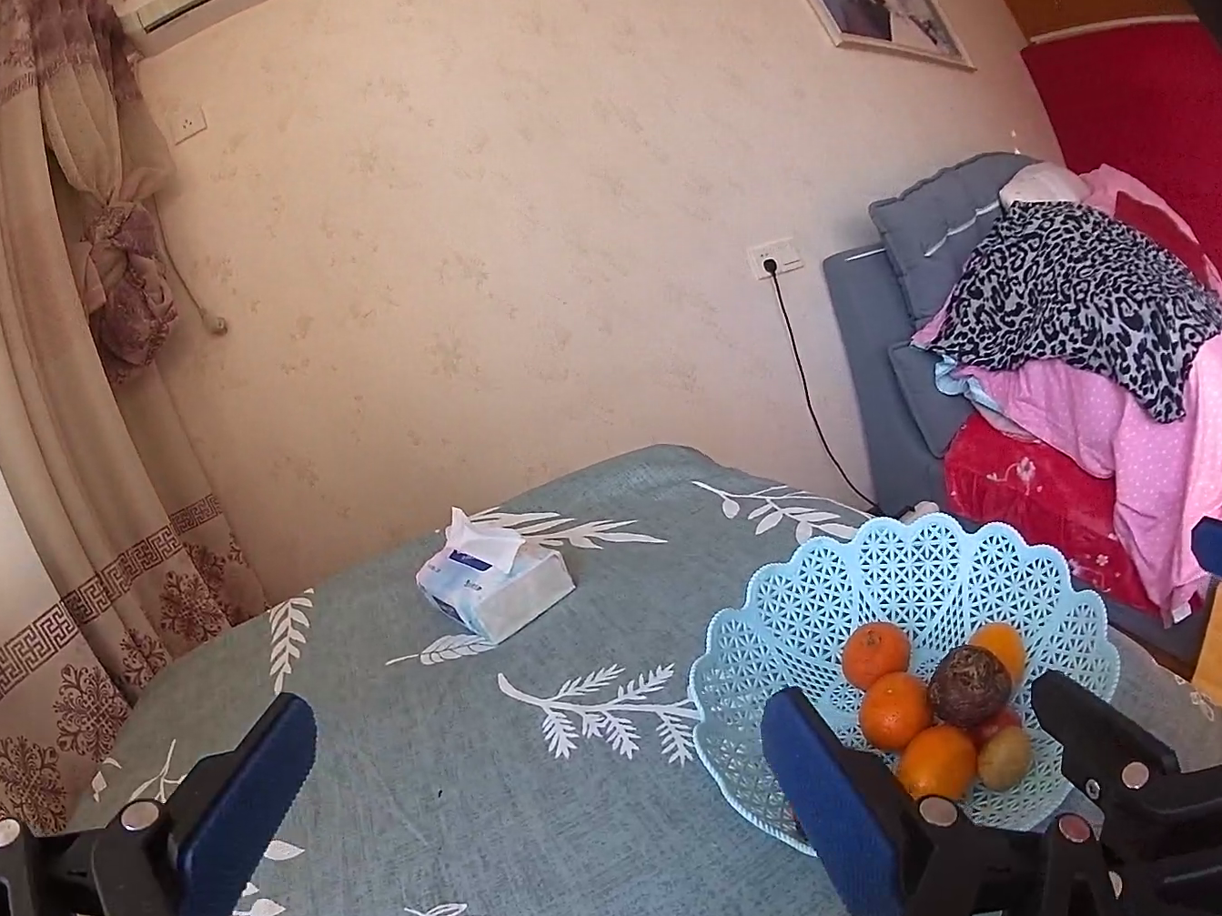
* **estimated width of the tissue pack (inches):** 3
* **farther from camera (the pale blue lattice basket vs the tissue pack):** tissue pack
